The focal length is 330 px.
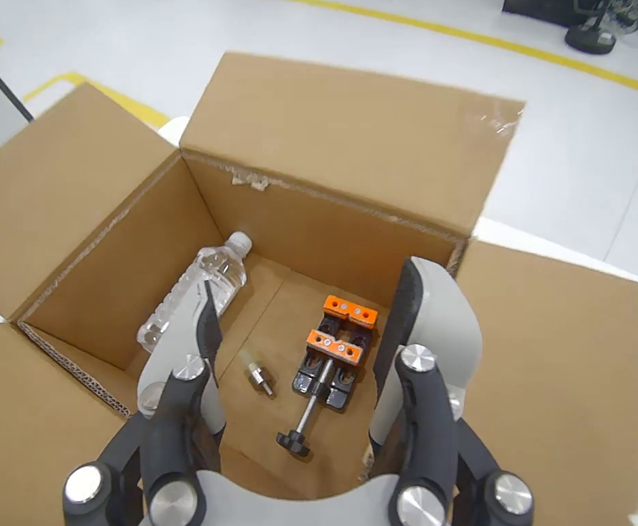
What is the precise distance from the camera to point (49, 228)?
284mm

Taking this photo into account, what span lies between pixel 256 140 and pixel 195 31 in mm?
2403

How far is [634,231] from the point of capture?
1143mm

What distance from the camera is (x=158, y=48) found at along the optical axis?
2.05 m

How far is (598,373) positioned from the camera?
19.2 cm

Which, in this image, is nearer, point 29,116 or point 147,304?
point 147,304

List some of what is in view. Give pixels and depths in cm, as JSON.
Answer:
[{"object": "bottle", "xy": [223, 266], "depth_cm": 39.7}, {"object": "vise", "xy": [332, 355], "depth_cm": 33.3}, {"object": "fitting", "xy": [257, 373], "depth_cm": 35.9}]

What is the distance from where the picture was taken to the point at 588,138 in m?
1.40

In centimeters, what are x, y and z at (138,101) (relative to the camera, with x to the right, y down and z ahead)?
(-98.8, -86.9, 176.2)

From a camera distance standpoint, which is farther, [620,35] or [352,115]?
[620,35]

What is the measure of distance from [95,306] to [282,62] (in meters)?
0.31

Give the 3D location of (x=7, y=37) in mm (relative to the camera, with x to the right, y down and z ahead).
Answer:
(-2470, -1800, 2368)

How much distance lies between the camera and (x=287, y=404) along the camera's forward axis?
1.160 feet

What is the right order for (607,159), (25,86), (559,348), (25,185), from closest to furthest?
1. (559,348)
2. (25,185)
3. (607,159)
4. (25,86)

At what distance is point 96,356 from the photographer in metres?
0.35

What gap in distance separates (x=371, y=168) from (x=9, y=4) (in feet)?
14.82

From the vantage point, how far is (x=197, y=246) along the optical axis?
0.42 metres

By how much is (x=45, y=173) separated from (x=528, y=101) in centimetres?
186.6
